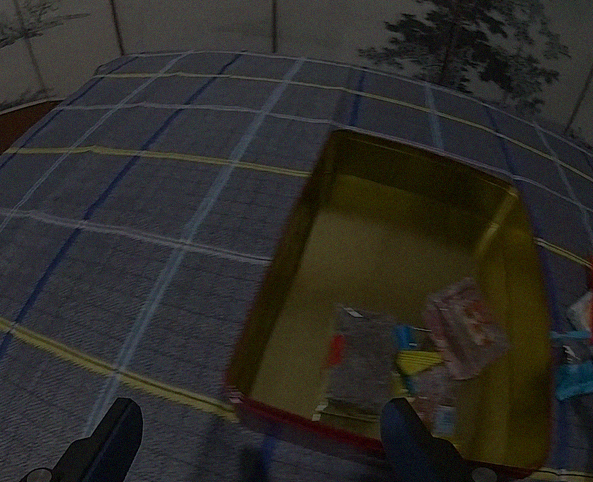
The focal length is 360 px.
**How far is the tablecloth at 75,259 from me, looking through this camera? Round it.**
The z-distance from the camera to the tablecloth at 75,259 is 25 cm.

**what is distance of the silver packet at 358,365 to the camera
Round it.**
Seen from the camera, the silver packet at 358,365 lies at a depth of 18 cm.

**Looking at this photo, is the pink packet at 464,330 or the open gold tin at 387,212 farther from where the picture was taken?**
Between the pink packet at 464,330 and the open gold tin at 387,212, the more distant from the lens is the open gold tin.

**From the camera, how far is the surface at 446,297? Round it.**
Measured from the camera, the surface at 446,297 is 19 cm away.

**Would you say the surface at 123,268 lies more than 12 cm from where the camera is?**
yes

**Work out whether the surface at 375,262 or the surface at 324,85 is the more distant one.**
Seen from the camera, of the surface at 375,262 and the surface at 324,85 the further one is the surface at 324,85.

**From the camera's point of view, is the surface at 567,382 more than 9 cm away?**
yes

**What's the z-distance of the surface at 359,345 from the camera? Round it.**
From where the picture was taken, the surface at 359,345 is about 19 cm away.

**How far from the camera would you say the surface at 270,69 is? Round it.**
The camera's distance to the surface at 270,69 comes out to 52 cm.

